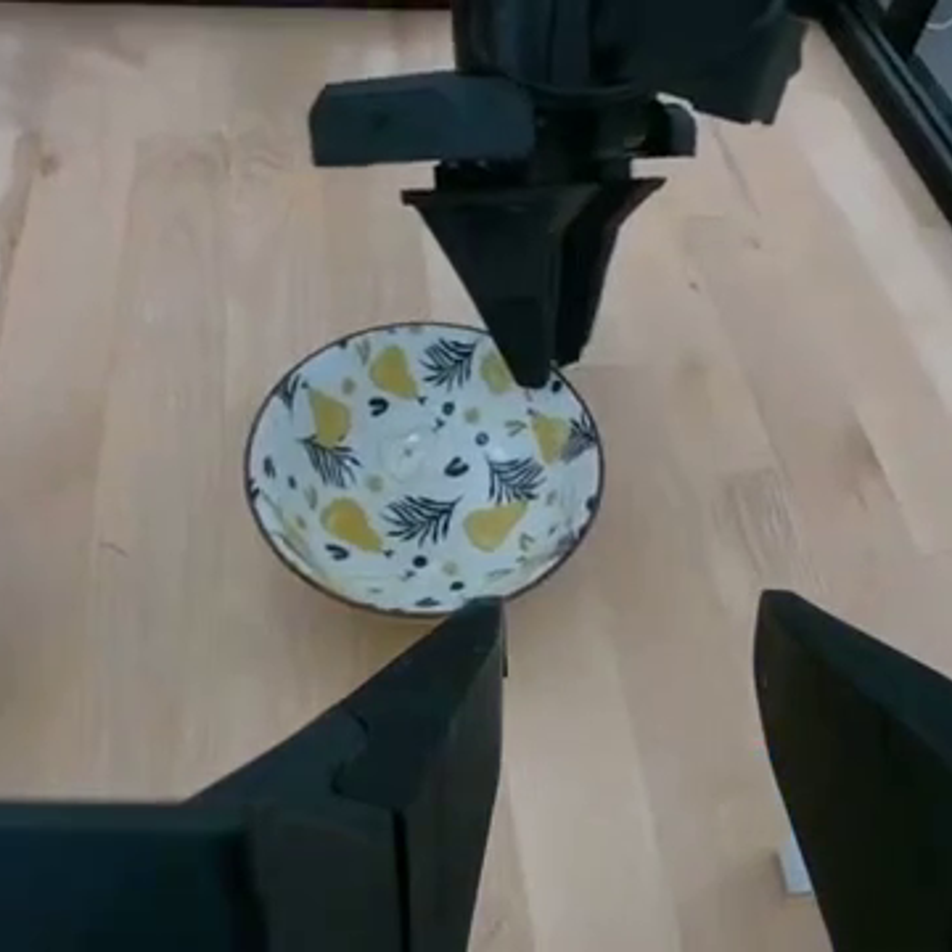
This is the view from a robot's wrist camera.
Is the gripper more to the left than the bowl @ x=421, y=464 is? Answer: no
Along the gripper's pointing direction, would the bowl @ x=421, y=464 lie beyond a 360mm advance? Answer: no
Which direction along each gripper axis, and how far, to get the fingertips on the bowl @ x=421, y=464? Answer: left by 57mm, down by 53mm, forward by 214mm
